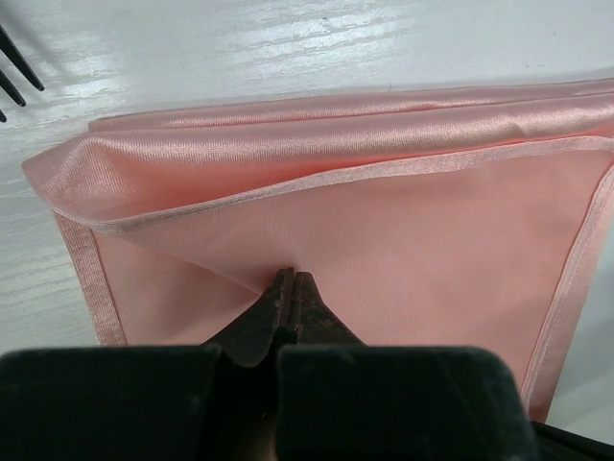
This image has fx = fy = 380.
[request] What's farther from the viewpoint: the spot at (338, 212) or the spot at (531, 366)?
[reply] Looks like the spot at (531, 366).
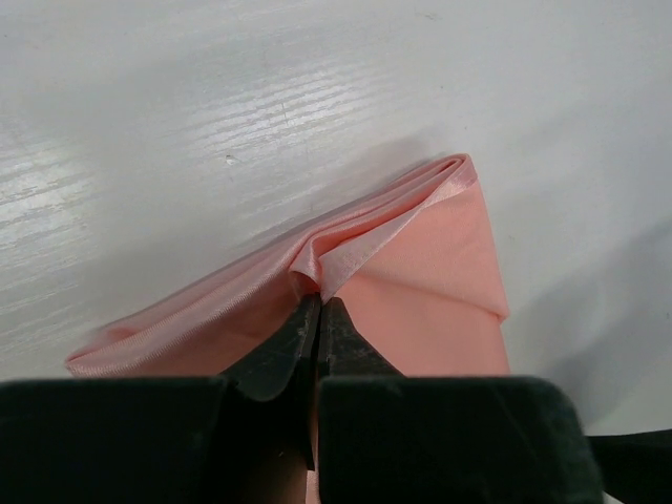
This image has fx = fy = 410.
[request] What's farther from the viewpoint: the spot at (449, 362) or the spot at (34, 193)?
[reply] Looks like the spot at (449, 362).
